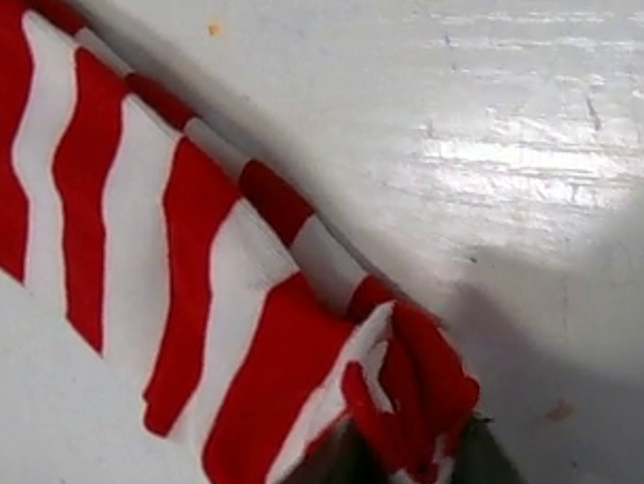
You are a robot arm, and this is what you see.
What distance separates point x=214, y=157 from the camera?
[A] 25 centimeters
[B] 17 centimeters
[B]
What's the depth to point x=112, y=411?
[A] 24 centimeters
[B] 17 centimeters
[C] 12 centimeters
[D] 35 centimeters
[A]
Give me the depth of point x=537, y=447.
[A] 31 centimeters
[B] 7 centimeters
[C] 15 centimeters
[C]
